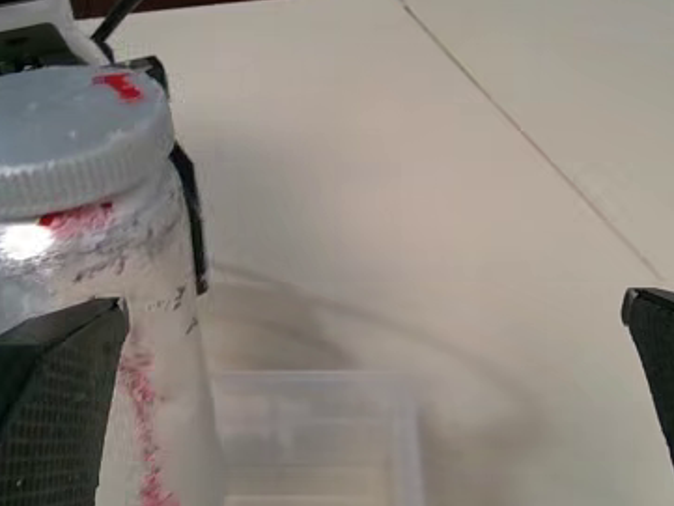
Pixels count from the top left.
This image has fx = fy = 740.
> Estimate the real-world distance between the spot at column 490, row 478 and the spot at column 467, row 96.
0.356 meters
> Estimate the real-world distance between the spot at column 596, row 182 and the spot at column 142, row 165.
0.402 meters
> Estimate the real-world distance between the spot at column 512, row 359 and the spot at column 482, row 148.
0.205 meters
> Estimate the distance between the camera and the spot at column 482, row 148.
0.519 meters
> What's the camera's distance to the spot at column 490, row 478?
0.302 meters
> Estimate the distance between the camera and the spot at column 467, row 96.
0.583 meters
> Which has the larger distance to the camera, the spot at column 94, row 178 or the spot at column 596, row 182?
the spot at column 596, row 182
